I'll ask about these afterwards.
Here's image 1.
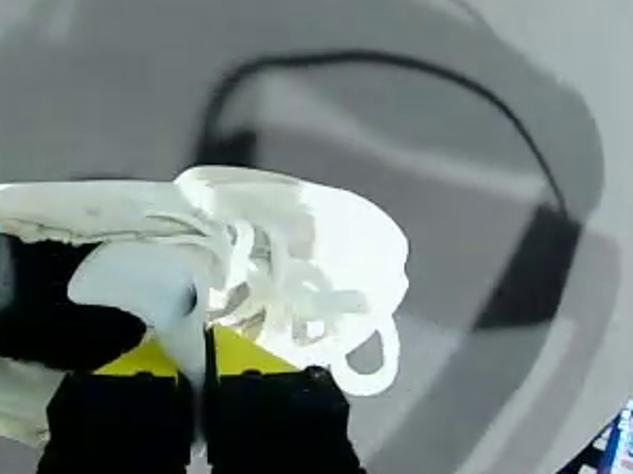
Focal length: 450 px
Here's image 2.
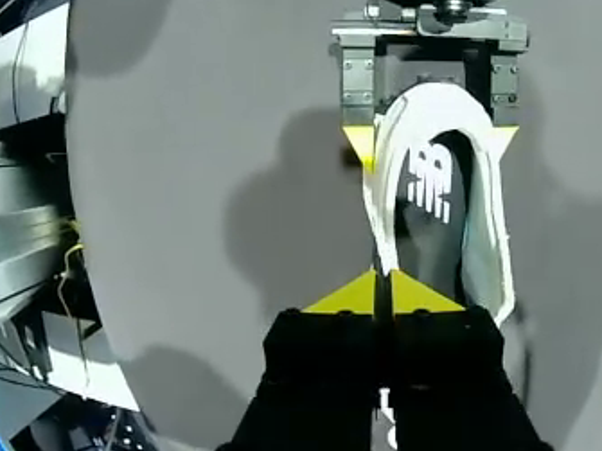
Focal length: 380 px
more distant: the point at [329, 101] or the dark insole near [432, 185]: point at [329, 101]
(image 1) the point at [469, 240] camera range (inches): 12.4
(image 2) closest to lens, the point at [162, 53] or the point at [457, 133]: point at [457, 133]
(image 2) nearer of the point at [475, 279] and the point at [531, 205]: point at [475, 279]
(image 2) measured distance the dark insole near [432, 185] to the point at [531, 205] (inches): 4.1
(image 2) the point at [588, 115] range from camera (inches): 9.7
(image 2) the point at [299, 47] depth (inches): 11.1
